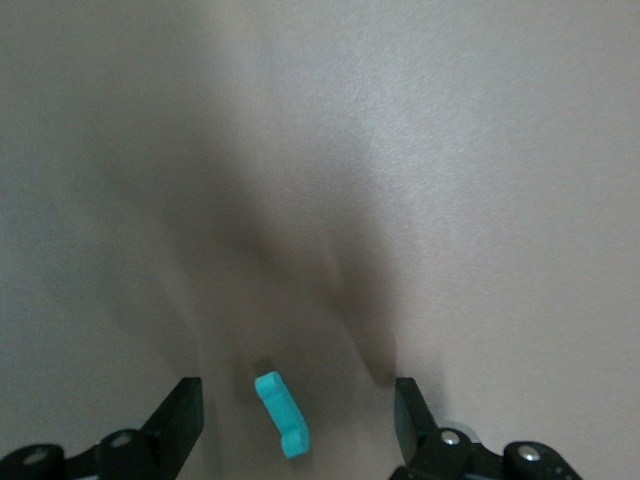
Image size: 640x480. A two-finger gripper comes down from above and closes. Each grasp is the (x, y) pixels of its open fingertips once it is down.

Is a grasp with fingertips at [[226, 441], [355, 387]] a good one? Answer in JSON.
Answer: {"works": true}

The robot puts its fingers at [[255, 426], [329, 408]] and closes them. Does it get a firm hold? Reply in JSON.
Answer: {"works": true}

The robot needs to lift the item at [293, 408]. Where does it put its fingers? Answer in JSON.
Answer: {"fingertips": [[248, 419], [322, 389]]}

